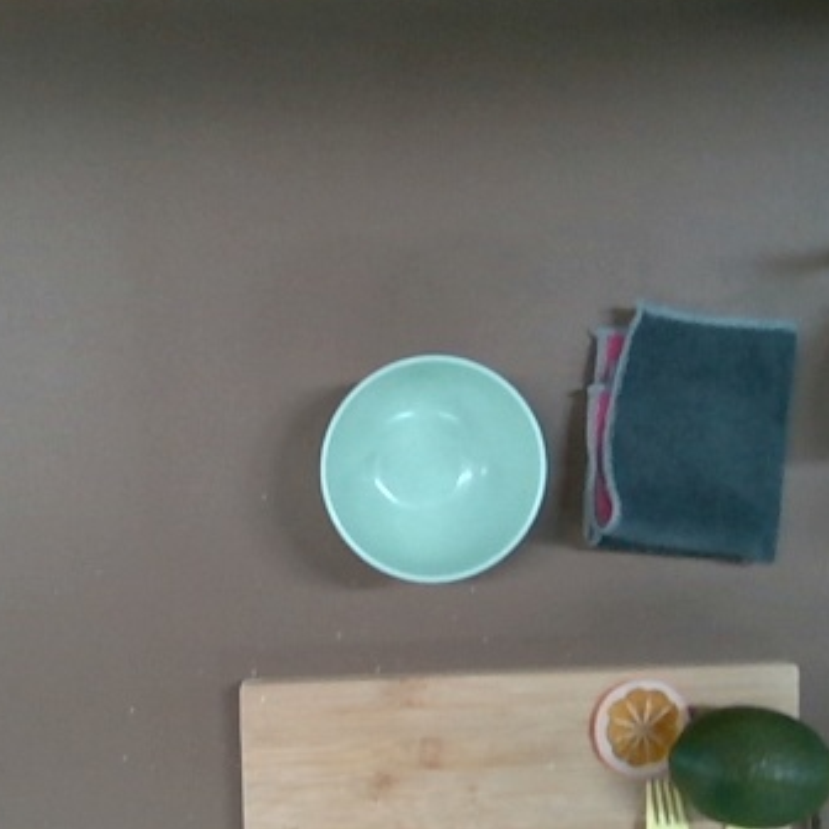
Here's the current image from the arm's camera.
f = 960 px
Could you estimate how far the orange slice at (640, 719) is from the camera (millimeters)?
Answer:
555 millimeters
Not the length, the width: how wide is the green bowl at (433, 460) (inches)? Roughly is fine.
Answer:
5 inches
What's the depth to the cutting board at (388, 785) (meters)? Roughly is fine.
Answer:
0.56 meters
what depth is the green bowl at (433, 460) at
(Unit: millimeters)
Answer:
546 millimeters
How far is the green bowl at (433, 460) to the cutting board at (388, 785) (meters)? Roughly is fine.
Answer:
0.19 meters
